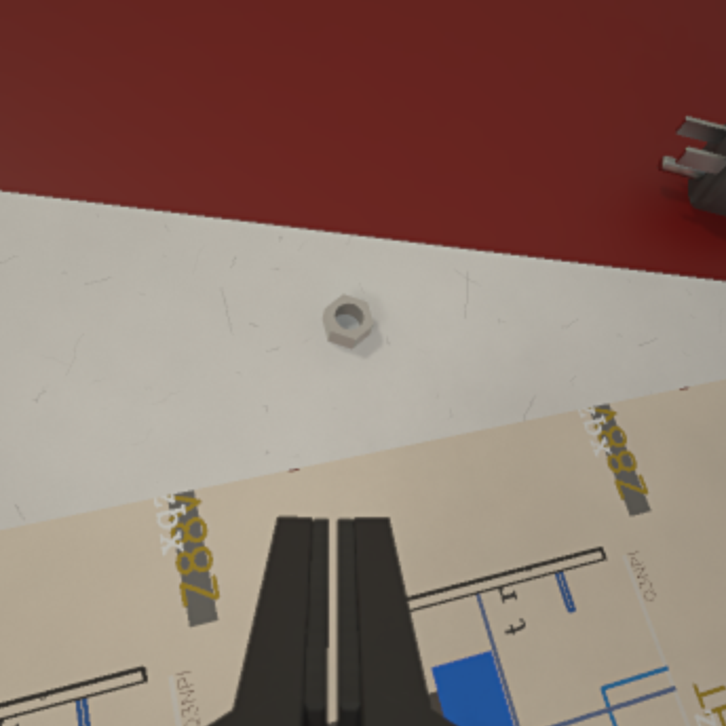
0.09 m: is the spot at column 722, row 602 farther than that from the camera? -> Yep
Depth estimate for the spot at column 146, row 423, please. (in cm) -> 18.0 cm
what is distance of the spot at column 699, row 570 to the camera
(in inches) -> 7.5 in
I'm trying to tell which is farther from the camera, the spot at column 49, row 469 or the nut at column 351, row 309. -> The nut at column 351, row 309
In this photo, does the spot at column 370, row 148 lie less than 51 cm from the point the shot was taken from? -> Yep
